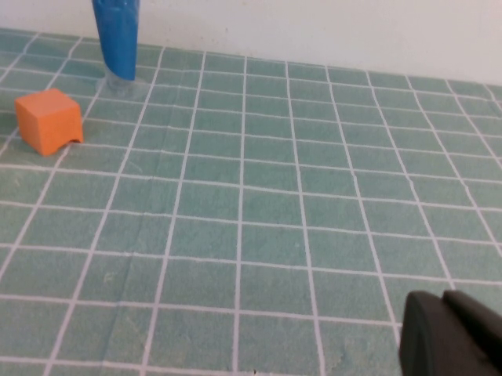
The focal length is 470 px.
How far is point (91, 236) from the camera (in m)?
0.33
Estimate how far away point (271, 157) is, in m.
0.43
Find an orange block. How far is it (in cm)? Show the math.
Position in the image: (49, 121)
Endpoints: (19, 129), (80, 114)
Size in pixels = sqrt((80 - 19)**2 + (129 - 114)**2) = 63 px
Physical size ~ 5.0 cm
Depth = focal length * physical size / size in pixels = 470 * 5.0 / 63 = 37.3 cm
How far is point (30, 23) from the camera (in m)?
0.56
